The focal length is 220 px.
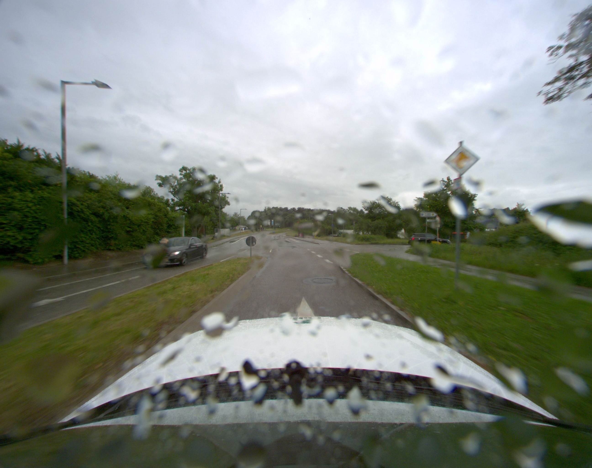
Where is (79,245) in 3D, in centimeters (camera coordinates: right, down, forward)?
(-1067, 62, 1069)

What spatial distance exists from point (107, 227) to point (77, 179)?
10.3 feet

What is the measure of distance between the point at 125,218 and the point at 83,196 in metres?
2.71

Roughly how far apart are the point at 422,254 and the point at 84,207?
718 inches

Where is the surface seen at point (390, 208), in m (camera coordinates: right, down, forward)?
(15.34, -4.00, 37.49)

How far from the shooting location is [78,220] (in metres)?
10.6

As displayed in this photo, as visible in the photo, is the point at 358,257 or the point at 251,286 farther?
the point at 358,257

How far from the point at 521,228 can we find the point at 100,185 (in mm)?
23375

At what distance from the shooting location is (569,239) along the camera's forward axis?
27.0ft

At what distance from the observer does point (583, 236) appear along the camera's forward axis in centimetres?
795

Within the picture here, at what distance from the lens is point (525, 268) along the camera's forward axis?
7.13 m

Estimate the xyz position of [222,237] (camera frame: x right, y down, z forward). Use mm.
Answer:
(-16691, 980, 47425)

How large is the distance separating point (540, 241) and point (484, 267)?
3141 mm

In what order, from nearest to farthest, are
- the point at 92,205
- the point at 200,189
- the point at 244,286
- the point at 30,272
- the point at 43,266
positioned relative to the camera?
the point at 244,286 → the point at 30,272 → the point at 43,266 → the point at 92,205 → the point at 200,189

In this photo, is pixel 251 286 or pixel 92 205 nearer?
pixel 251 286

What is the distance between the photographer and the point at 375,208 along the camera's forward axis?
1505 inches

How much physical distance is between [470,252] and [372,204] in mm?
29613

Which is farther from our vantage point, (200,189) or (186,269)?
(200,189)

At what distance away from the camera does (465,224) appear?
29371mm

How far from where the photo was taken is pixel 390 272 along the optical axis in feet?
23.1

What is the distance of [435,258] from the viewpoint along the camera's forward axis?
37.0ft

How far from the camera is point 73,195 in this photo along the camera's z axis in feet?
34.8

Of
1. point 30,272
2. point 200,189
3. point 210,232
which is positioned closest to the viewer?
point 30,272
